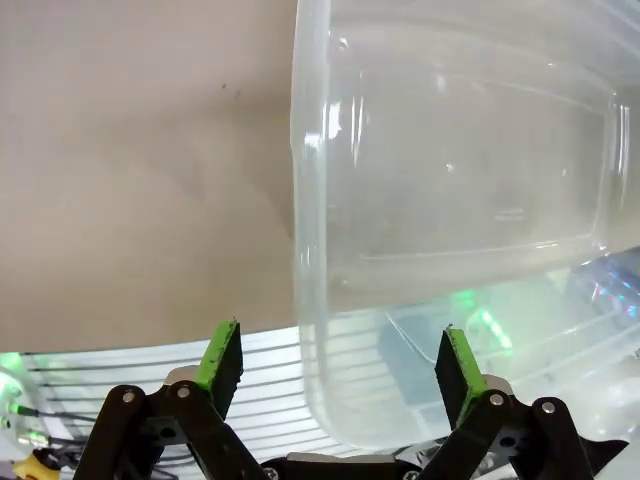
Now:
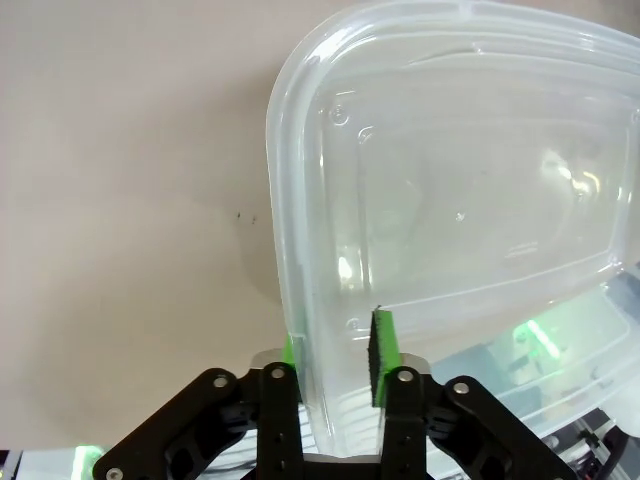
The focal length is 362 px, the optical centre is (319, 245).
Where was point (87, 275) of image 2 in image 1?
[56, 128]
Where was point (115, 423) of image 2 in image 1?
[39, 322]
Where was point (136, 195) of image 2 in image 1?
[131, 50]
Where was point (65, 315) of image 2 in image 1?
[20, 174]
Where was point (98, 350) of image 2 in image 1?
[42, 221]
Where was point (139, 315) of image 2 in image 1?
[95, 182]
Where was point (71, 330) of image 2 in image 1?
[20, 193]
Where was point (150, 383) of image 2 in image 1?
[86, 271]
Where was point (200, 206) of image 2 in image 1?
[189, 71]
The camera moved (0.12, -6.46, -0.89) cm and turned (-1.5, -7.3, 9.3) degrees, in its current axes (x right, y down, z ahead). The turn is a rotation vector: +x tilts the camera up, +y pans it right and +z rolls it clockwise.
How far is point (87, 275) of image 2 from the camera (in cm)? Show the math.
Same point in image 1: (56, 128)
Lens distortion: too large to triangulate
Depth by eye ≈ 18.3 cm
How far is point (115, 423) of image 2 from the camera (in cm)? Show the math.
Same point in image 1: (39, 322)
Lens distortion: too large to triangulate
Depth by eye ≈ 23.7 cm
